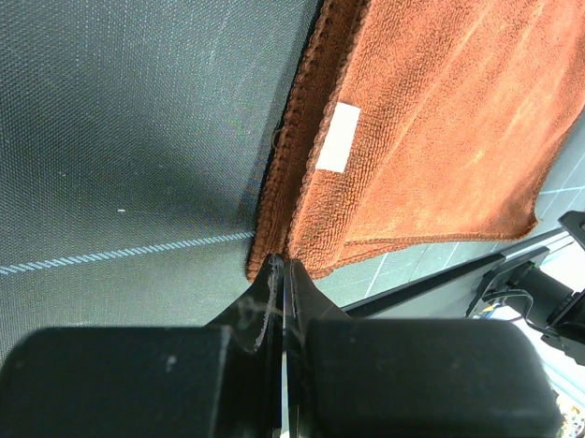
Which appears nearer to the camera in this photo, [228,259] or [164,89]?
[164,89]

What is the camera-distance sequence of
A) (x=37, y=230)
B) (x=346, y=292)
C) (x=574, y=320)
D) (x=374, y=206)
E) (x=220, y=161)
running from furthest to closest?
1. (x=574, y=320)
2. (x=346, y=292)
3. (x=374, y=206)
4. (x=220, y=161)
5. (x=37, y=230)

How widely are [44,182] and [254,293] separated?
0.06 m

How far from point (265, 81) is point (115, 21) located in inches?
1.84

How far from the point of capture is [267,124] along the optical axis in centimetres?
12.9

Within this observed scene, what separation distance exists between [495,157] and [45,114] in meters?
0.26

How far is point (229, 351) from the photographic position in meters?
0.04

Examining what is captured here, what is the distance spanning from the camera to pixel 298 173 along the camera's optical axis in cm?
14.0

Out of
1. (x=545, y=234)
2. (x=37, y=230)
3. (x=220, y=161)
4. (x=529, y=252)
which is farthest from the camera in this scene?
(x=545, y=234)

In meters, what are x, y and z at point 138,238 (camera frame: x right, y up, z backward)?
(-0.051, -0.006, -0.122)

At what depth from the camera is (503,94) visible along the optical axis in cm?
21.2

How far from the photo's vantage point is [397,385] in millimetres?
31

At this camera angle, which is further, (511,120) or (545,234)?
(545,234)

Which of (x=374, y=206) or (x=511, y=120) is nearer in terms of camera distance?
(x=374, y=206)

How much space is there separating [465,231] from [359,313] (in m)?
0.11

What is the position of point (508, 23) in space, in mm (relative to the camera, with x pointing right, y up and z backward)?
(106, 96, -179)

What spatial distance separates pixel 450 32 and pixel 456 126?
58 mm

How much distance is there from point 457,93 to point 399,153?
4.4cm

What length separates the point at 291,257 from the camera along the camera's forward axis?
15.4 cm

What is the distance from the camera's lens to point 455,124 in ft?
0.64

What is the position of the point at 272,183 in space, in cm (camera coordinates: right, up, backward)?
(-0.8, 1.4, -14.2)

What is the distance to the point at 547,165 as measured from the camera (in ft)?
1.05

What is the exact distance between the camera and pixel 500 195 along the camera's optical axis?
0.950 ft
